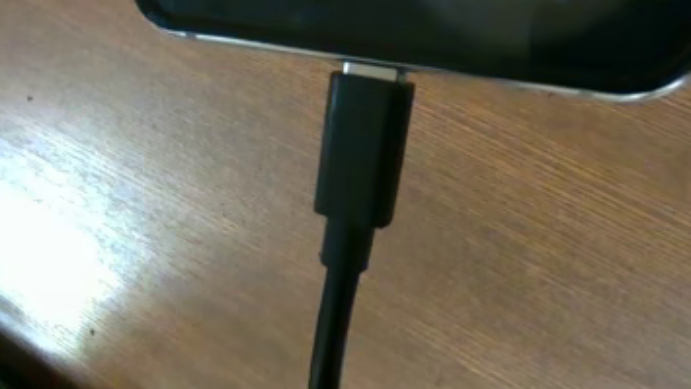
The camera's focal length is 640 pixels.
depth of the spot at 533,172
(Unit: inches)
11.6 in.

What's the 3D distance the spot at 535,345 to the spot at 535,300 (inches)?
0.8 in.

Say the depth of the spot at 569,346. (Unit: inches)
11.5 in.

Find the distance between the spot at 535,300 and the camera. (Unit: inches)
11.7 in.

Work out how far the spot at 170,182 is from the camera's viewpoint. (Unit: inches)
14.1 in.

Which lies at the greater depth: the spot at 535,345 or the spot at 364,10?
The spot at 535,345.

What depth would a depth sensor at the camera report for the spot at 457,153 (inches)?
12.1 in.

